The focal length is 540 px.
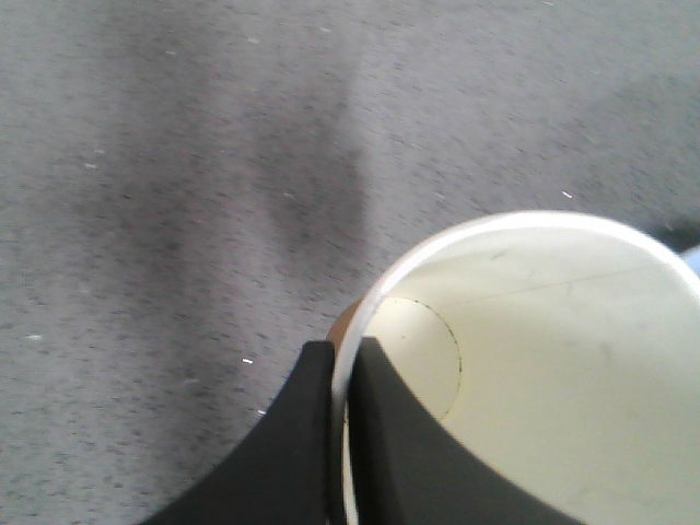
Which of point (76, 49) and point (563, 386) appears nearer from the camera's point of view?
point (563, 386)

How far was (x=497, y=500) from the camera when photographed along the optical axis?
0.06 m

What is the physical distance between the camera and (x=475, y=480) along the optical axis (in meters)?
0.07

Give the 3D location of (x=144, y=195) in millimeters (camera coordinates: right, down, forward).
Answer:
(-115, -25, 318)

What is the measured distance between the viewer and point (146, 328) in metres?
0.30

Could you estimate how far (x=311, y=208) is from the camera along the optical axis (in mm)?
338

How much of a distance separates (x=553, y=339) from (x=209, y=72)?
0.919ft

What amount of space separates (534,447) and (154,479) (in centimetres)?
21.5

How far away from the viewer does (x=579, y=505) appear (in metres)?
0.13

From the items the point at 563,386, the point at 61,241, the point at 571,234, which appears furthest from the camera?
the point at 61,241

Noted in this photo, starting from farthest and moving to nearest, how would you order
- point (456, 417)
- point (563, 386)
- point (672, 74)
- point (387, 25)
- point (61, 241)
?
point (672, 74), point (387, 25), point (61, 241), point (456, 417), point (563, 386)

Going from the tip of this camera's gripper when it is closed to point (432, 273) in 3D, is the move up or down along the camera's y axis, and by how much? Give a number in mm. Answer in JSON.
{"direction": "up", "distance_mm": 20}

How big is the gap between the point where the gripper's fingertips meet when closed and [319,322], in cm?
20.2

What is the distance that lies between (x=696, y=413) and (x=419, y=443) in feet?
0.24

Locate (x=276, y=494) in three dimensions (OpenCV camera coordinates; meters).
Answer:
(-0.007, 0.030, 0.063)

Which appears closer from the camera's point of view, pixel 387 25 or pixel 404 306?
pixel 404 306

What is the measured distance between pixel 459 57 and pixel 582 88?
0.10m

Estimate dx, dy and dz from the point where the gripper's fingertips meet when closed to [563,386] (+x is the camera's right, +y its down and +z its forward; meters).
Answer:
(0.059, 0.010, 0.023)

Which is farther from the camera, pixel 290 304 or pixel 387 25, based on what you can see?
pixel 387 25

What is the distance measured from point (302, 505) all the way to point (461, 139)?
1.112 ft

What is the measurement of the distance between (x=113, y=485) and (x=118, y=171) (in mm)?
173

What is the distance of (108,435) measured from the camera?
285 millimetres

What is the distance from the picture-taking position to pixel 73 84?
1.073 ft

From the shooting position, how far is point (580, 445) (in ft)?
0.44

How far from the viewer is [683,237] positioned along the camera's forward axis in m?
0.39

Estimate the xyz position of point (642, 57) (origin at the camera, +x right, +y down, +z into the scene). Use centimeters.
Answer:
(23.7, -14.1, 42.5)

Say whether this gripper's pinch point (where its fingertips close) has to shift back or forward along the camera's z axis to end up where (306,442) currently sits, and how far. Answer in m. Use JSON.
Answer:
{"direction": "back", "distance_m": 0.044}
